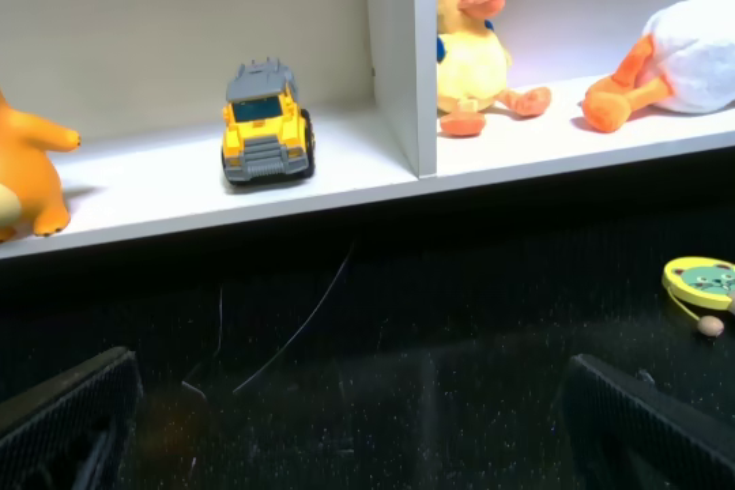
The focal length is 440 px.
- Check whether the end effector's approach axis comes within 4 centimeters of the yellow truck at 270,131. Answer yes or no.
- no
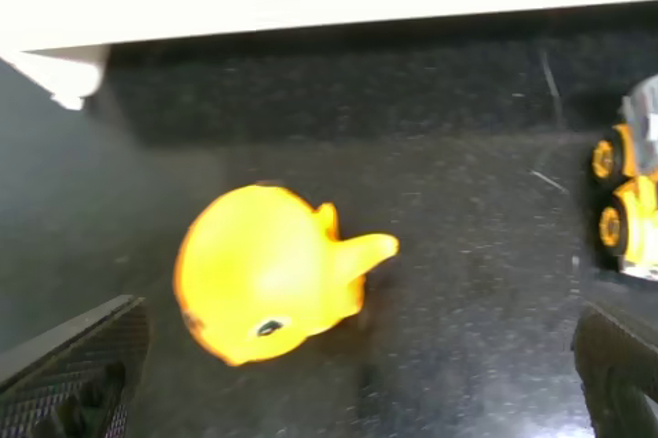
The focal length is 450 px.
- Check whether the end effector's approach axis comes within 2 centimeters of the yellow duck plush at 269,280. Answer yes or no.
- no
